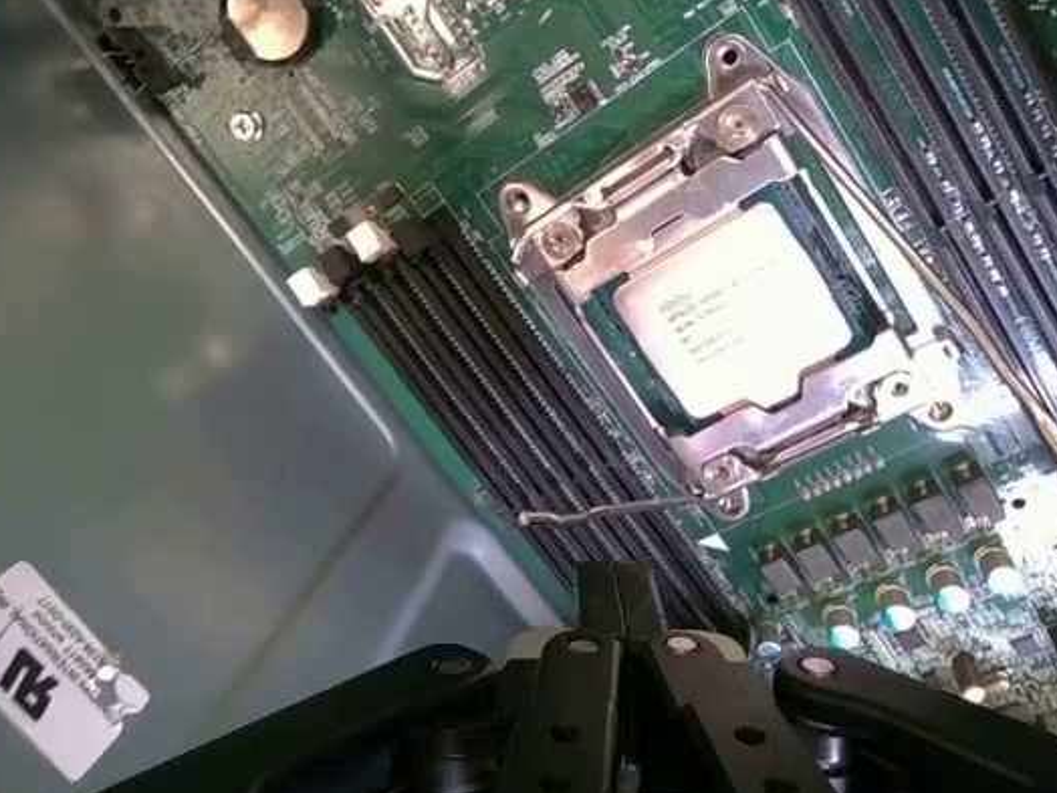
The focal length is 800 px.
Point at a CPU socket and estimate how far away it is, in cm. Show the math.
Position in the image: (741, 309)
Edges: (605, 391), (864, 212)
Apparent span = √((864 - 605)² + (391 - 212)²) = 315 px
Real span ≈ 7.3 cm
Distance from the camera = focal length · real span / apparent span = 800 · 7.3 / 315 = 18.5 cm
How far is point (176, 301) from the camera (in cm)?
17.5
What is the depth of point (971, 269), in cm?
16.9
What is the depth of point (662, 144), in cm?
17.1
